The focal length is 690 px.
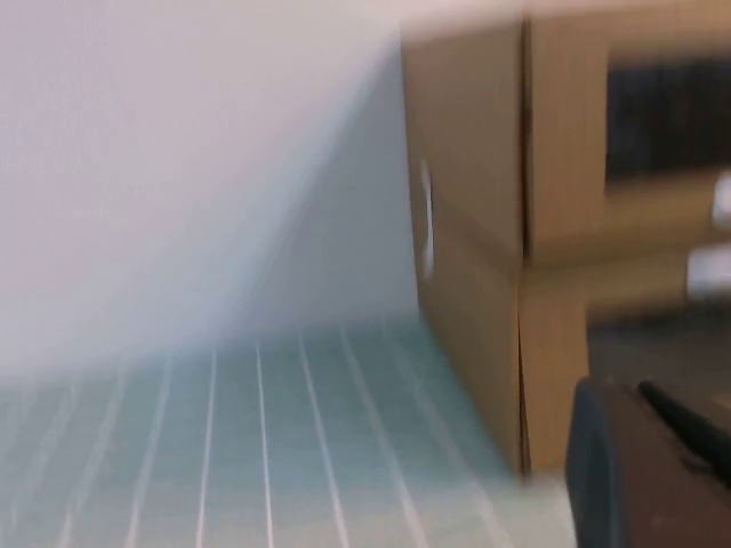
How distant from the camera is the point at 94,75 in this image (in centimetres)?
56.4

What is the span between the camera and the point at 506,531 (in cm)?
41.5

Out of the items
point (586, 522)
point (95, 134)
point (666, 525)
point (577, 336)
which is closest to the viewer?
point (666, 525)

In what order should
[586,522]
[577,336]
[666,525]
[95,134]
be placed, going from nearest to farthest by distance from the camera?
[666,525] → [586,522] → [577,336] → [95,134]

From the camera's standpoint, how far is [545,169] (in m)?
0.37

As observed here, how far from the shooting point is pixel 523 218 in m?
0.39

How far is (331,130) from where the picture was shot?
24.13 inches

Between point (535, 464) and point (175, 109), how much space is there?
1.301 ft

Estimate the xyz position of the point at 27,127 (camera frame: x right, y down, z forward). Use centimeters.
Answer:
(-27.1, -12.8, 57.3)

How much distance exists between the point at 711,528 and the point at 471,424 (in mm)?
460

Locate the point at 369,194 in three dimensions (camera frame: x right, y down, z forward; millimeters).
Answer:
(10, -82, 641)

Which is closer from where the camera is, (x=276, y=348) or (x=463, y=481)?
(x=463, y=481)

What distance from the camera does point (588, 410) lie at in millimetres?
108

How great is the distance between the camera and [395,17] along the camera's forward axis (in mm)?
587

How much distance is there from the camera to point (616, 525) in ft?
0.25

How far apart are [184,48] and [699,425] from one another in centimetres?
54.6

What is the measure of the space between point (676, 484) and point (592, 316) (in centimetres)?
34.3

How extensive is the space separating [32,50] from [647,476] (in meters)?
0.59

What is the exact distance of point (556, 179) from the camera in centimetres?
37.5

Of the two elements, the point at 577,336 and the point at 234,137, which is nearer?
the point at 577,336

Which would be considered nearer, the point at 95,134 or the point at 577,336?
the point at 577,336

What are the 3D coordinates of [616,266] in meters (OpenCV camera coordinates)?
(0.148, -0.009, 0.400)

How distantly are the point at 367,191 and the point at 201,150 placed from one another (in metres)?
0.15
